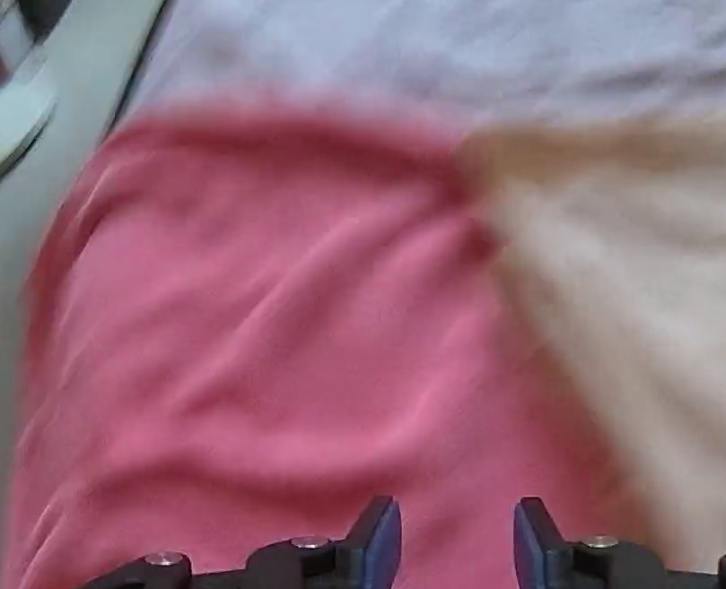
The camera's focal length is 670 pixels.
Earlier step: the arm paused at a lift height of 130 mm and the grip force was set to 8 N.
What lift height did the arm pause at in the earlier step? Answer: The arm paused at a lift height of 130 mm.
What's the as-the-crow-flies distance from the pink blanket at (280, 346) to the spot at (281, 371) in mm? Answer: 10
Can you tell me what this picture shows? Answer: A gripper with two dark jaws is held above a pink cloth, with a beige cloth to its right and a pale greyish-lavender cloth behind.
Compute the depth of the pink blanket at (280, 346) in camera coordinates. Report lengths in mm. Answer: 234
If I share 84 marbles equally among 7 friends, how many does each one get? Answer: Each friend gets 12 marbles.
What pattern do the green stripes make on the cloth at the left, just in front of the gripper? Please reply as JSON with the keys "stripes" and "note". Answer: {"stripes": false, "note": "The cloth there has no green stripes; it is plain pink with wrinkles."}
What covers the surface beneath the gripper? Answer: Soft, wrinkled fabric
